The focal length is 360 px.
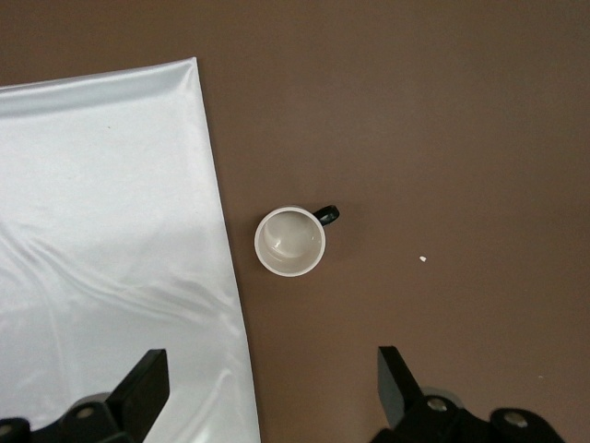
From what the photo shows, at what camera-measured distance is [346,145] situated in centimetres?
54.7

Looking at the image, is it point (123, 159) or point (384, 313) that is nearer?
point (123, 159)

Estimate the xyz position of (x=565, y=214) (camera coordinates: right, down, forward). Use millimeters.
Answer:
(429, -13, 564)

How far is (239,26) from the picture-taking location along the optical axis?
1.711 ft

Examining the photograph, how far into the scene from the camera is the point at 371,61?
0.530m

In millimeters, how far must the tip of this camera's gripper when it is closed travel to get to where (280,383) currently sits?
482

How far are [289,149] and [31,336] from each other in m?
0.518

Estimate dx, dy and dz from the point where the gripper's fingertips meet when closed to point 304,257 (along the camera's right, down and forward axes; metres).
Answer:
(0.022, -0.006, 0.383)

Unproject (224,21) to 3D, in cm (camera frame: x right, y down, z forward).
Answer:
(-10.7, -29.6, 52.0)

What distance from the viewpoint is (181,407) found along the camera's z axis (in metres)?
0.598

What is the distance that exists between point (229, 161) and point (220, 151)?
19 millimetres

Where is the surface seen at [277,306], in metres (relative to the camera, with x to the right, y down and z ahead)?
(-0.031, 0.136, 0.580)

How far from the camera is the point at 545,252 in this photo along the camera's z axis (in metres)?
0.572

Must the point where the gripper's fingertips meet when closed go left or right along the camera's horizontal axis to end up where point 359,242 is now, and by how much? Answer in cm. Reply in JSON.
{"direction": "right", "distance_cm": 11.0}

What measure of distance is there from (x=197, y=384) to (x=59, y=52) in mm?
558

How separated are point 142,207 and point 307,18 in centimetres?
37.7

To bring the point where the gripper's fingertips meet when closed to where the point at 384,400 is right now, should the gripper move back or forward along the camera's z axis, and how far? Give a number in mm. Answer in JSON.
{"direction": "back", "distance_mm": 29}

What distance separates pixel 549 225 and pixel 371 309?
1.038 feet

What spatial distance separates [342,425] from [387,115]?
52.0 centimetres

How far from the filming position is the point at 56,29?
20.41 inches

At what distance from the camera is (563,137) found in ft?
1.798

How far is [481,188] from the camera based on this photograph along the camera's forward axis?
1.829 feet

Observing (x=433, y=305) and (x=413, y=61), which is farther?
(x=433, y=305)

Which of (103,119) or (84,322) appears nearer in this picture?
(103,119)

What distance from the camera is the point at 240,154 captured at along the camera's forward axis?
54.7 centimetres
